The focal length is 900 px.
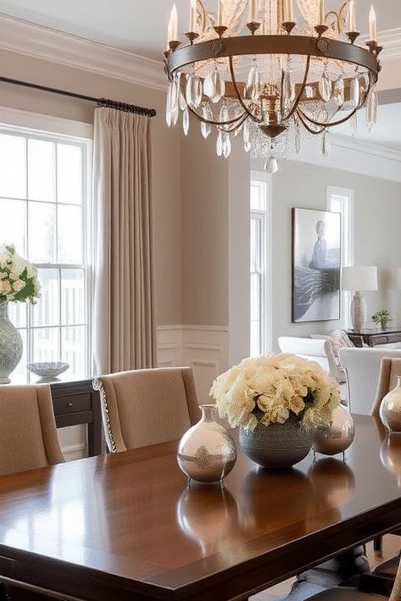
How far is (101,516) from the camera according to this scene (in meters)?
2.20

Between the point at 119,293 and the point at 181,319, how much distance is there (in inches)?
30.1

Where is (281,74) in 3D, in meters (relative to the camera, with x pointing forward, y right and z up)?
(2.74, 0.25, 0.68)

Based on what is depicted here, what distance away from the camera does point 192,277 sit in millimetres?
6226

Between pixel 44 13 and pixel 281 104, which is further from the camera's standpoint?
pixel 44 13

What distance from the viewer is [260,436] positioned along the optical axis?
258cm

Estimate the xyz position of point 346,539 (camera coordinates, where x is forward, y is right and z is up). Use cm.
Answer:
(211, 35, -57)

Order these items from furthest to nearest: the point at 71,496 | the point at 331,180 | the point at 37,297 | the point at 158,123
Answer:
the point at 331,180 → the point at 158,123 → the point at 37,297 → the point at 71,496

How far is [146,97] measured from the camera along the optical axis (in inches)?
238

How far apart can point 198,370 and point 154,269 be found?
0.80m

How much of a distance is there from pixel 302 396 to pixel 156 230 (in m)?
3.71

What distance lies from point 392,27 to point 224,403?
3.29 metres

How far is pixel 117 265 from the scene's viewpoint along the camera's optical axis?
562cm

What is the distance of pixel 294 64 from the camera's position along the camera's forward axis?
291 centimetres

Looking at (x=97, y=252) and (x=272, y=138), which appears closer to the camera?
(x=272, y=138)

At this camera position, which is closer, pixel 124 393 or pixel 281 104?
pixel 281 104

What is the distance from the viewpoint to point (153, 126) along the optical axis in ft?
19.9

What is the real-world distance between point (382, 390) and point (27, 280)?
1.91m

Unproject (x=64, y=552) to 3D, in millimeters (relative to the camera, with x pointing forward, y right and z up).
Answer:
(1904, -286, -531)

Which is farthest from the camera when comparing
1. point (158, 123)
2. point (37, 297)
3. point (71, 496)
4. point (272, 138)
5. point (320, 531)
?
point (158, 123)

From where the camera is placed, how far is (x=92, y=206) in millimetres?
5640

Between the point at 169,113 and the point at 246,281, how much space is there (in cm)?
353

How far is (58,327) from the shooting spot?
5.58m
